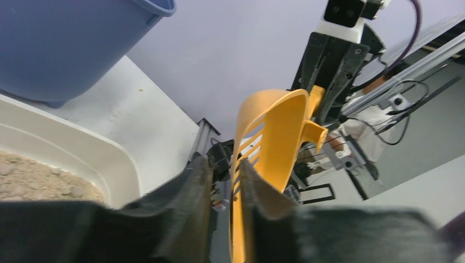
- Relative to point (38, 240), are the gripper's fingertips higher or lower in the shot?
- Higher
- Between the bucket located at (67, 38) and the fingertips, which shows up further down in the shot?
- The fingertips
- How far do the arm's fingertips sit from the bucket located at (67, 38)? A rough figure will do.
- Approximately 31 centimeters
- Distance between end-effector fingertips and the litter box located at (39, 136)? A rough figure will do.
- Approximately 33 centimeters
